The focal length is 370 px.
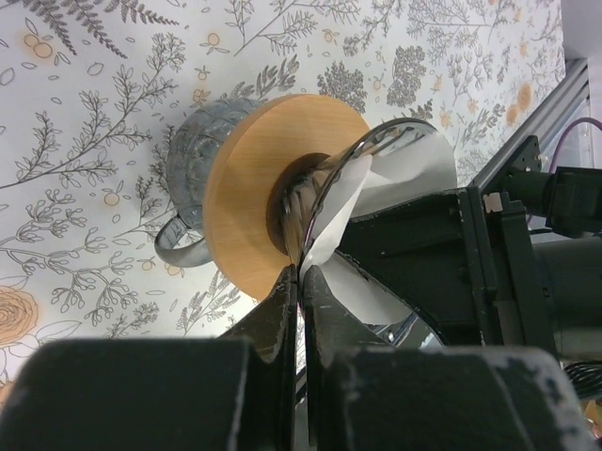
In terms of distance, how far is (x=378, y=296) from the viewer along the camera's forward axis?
0.647ft

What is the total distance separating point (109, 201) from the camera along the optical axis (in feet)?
0.812

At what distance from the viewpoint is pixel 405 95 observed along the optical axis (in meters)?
0.393

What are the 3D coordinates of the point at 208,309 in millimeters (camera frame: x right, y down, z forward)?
(-82, 70, 308)

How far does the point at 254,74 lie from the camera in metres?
0.289

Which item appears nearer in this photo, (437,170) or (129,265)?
(437,170)

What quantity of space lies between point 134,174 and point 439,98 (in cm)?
34.2

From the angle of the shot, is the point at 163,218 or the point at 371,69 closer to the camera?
the point at 163,218

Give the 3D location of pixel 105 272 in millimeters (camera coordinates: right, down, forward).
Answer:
(-140, 32, 256)

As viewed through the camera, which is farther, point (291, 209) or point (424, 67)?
point (424, 67)

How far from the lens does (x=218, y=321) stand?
1.038ft

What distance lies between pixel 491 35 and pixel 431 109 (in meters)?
0.144

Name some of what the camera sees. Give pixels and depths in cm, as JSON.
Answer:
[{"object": "wooden collar", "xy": [254, 188], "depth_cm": 17.4}]

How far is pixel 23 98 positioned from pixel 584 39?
78.9cm

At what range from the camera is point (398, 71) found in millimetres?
379

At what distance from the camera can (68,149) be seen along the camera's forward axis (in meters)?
0.228

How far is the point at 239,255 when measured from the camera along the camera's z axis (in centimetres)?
17.9

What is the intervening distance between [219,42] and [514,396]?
0.292m
